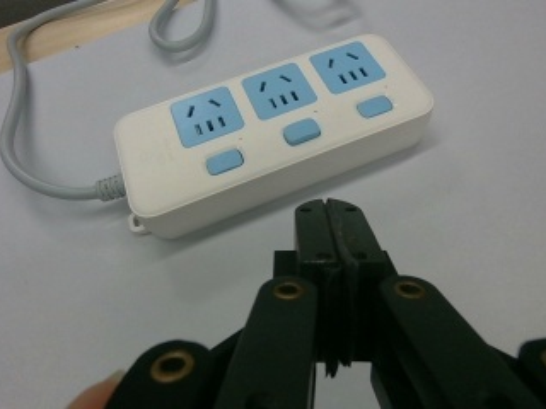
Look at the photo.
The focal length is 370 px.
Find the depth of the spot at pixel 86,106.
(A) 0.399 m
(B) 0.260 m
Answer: (B)
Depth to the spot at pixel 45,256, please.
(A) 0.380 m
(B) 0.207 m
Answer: (B)
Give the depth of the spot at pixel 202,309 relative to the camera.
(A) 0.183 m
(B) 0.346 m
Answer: (A)
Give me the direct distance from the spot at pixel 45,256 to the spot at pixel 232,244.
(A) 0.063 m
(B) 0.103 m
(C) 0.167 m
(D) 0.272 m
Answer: (B)
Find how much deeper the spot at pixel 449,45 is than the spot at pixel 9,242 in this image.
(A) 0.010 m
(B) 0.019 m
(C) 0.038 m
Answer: (C)
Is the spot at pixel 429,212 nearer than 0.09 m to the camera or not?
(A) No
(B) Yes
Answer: (A)
